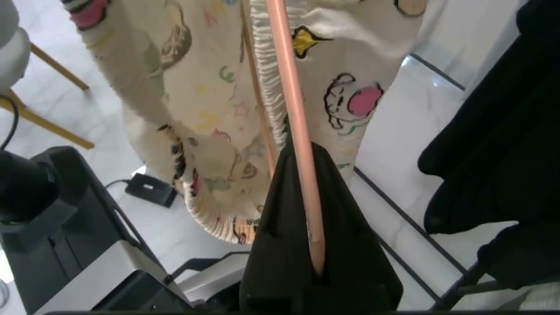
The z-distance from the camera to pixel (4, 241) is 389 mm.
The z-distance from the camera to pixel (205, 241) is 1115 mm.
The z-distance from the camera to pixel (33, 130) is 1440 mm.
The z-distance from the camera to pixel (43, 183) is 388 mm.
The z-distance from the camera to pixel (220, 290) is 787 mm.
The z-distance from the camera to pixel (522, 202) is 442 mm.
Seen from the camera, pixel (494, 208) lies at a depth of 514 mm.
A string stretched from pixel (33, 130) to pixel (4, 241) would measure 1403 mm.
